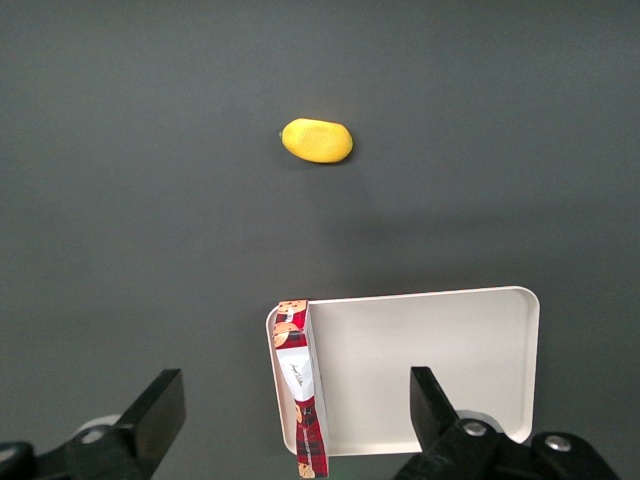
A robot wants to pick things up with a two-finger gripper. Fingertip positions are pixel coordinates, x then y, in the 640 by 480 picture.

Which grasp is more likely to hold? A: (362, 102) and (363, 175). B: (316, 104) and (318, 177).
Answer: B

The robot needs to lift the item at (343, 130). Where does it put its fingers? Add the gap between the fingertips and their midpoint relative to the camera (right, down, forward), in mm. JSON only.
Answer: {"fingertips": [[315, 169], [318, 112]], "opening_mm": 68, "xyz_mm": [-7, -127, 474]}

